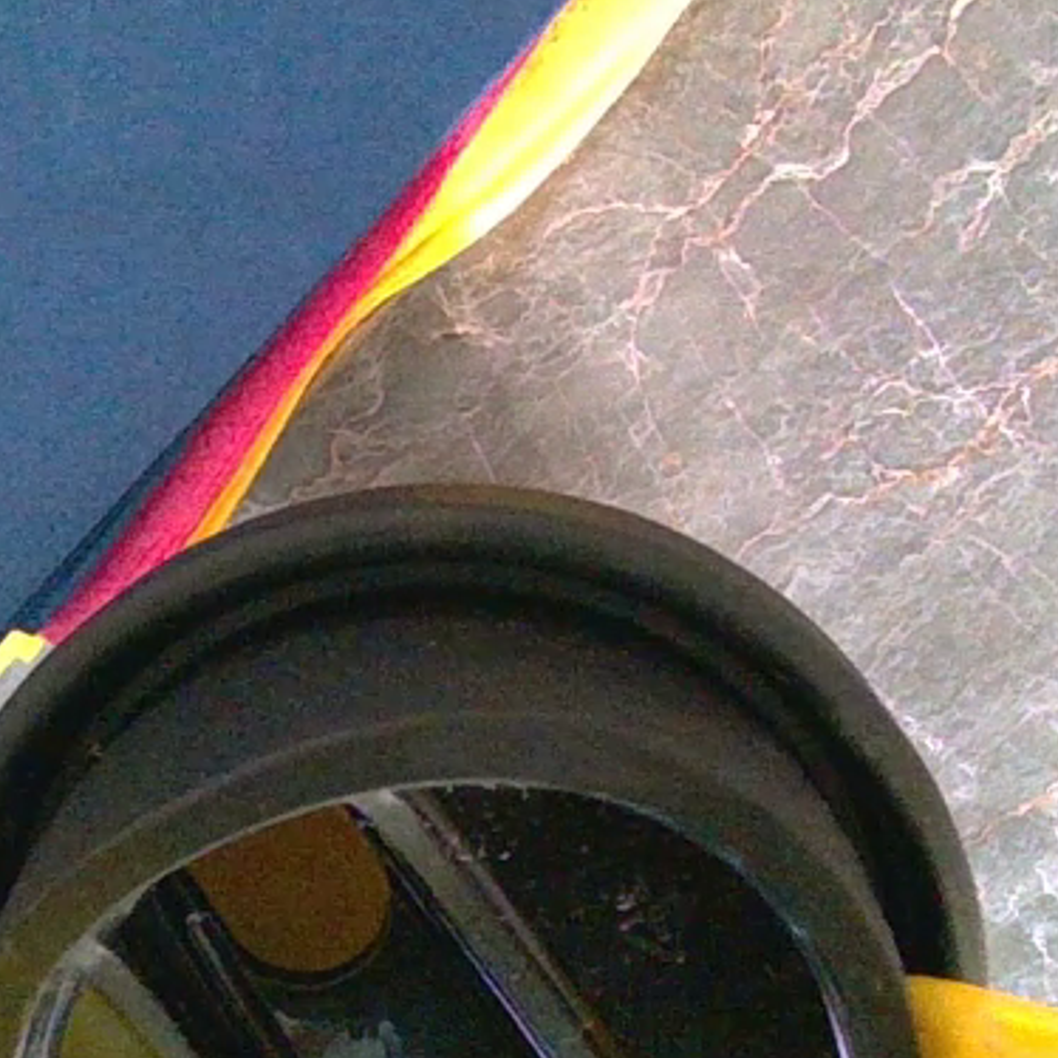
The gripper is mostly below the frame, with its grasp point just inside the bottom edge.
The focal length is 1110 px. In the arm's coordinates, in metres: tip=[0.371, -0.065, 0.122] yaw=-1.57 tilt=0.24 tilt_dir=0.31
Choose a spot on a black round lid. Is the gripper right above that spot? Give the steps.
Black round lid: pixel (451, 875)
Going straight down, the gripper lands at: (451, 1029)
Error right in the picture ~ 0.000 m
Error up in the picture ~ 0.020 m
Picture right, in the arm's axes = (cos(yaw), sin(yaw)) = (cos(-1.57), sin(-1.57)) = (0.001, -1.000)
Picture up, in the arm's axes = (-sin(yaw), cos(yaw)) = (1.000, 0.001)
Move = error right * picture right + error up * picture up = 0.000 * (0.001, -1.000) + 0.020 * (1.000, 0.001) = (0.020, 0.000) m
New position = tip + move = (0.371, -0.065) + (0.020, 0.000) = (0.391, -0.065) m
Distance to move = sqrt(0.020**2 + 0.000**2) = 0.02000 m
Lined up (within 0.02 m)? 0.02000 >= 0.02, so no
